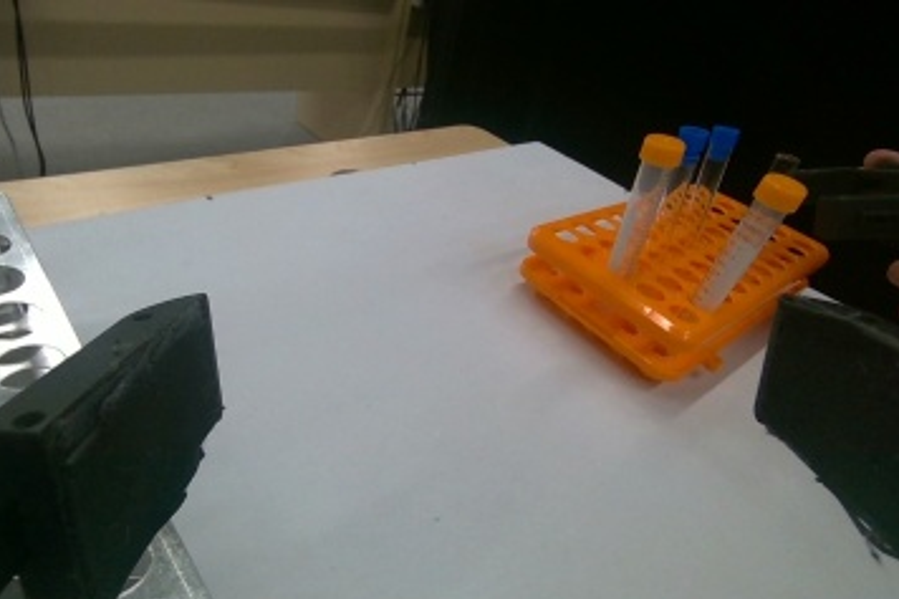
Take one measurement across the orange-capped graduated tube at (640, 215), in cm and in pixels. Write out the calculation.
Actual size ~ 8.1 cm
Edges: (621, 274), (667, 135)
Size in the image = sqrt((667 - 621)**2 + (274 - 135)**2) = 146 px
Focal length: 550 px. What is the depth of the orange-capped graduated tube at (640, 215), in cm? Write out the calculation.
Distance from the camera = focal length * actual size / size in the image = 550 * 8.1 / 146 = 30.5 cm
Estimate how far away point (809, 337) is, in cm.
8.4
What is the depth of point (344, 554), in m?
0.211
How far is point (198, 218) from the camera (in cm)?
37.3
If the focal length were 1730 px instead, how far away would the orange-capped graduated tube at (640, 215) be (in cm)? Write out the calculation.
Distance from the camera = focal length * actual size / size in the image = 1730 * 8.1 / 146 = 96.0 cm
